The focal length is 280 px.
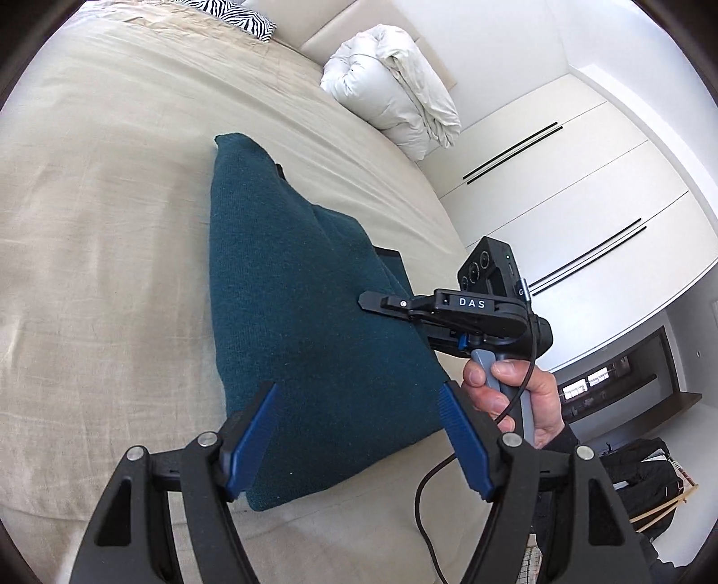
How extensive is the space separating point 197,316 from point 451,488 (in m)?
0.331

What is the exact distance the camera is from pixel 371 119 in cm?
94.4

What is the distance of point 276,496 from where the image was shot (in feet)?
0.428

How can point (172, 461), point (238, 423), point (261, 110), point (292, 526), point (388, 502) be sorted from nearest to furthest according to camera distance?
1. point (172, 461)
2. point (238, 423)
3. point (292, 526)
4. point (388, 502)
5. point (261, 110)

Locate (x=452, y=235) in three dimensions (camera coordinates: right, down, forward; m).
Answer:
(0.349, -0.273, 0.966)

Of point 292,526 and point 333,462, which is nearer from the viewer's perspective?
point 292,526

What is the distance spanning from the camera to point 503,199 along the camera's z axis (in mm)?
1578

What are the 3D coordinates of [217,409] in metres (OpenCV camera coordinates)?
(-0.085, 0.061, 0.140)

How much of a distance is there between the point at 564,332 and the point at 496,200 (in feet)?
3.212

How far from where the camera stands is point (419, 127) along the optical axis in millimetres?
1004

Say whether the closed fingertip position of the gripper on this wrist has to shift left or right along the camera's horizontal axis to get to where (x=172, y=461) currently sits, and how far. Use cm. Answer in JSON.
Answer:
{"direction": "left", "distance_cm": 5.5}

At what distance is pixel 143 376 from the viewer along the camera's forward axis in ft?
0.369

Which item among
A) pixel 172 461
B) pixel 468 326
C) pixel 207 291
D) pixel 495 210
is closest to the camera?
pixel 172 461

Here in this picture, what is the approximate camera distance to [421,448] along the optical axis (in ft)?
0.880

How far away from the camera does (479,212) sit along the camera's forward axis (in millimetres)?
1696

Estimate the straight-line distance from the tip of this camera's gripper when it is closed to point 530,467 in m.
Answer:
0.090

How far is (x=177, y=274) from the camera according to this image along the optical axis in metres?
0.155

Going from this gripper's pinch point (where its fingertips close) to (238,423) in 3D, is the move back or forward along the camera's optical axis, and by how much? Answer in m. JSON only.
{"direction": "back", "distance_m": 0.052}

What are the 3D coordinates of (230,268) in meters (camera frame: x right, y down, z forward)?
(-0.090, -0.027, 0.175)

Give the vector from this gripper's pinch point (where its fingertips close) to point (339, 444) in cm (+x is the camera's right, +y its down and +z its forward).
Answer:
(-1.4, 6.2, 4.7)

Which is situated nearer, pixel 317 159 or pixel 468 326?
pixel 468 326

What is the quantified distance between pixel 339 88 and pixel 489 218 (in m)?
1.286

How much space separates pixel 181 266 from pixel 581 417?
5.293 metres

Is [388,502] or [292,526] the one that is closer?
[292,526]

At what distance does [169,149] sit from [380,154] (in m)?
0.738

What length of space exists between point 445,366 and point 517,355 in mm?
177

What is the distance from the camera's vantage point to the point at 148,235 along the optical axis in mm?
145
